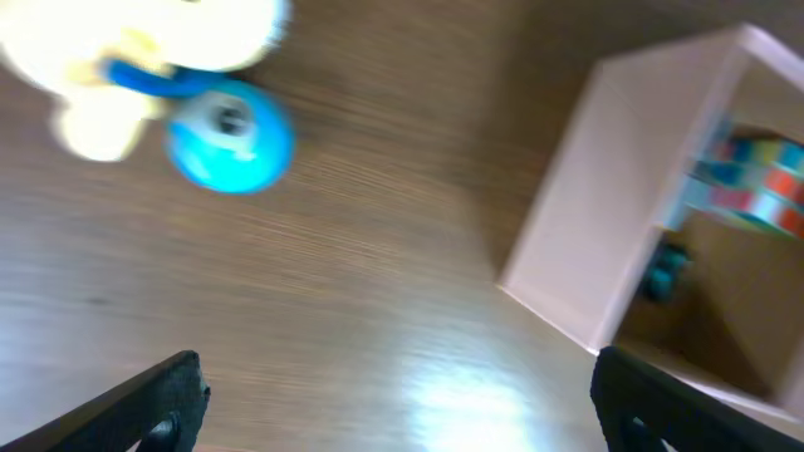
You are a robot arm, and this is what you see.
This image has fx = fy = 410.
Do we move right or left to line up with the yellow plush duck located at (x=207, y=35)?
left
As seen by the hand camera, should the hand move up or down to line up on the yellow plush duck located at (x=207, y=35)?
up
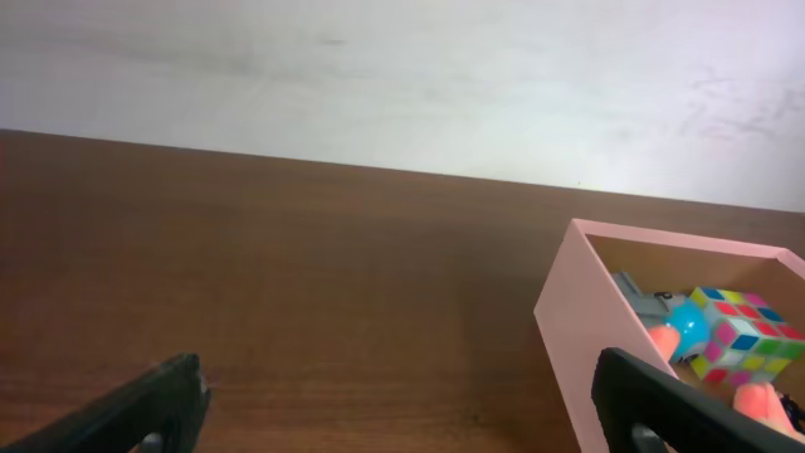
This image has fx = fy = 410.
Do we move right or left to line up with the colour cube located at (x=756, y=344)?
right
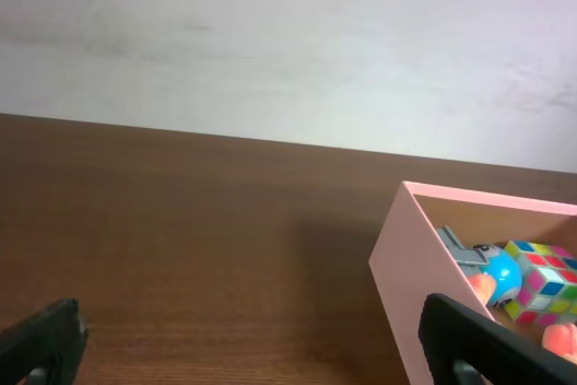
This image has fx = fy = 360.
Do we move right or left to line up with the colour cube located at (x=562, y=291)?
right
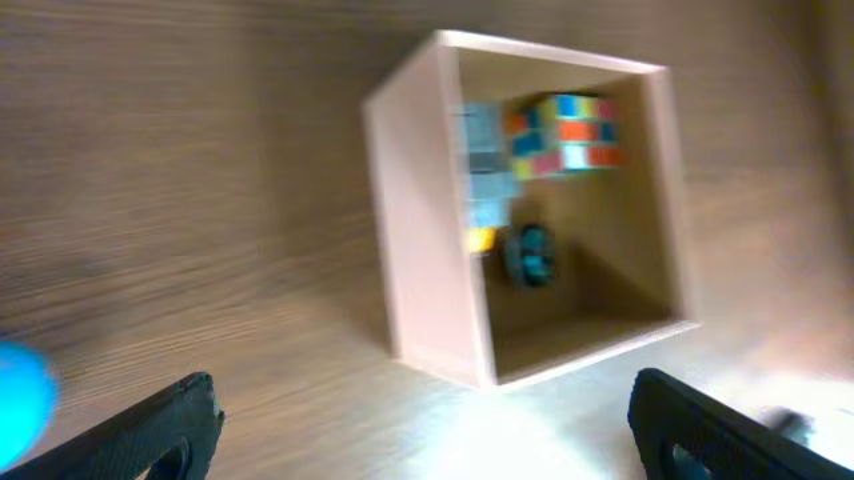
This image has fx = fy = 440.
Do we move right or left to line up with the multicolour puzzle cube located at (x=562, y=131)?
right
